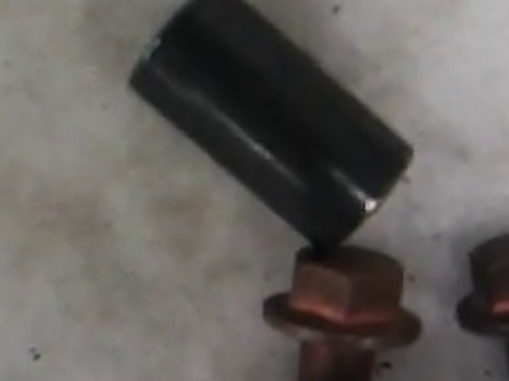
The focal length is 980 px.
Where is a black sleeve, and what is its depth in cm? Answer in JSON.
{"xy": [270, 136], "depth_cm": 12.1}
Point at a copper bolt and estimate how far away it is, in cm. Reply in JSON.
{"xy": [342, 298], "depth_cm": 12.2}
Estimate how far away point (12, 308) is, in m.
0.139
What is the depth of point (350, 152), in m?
0.121
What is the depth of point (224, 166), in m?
0.127
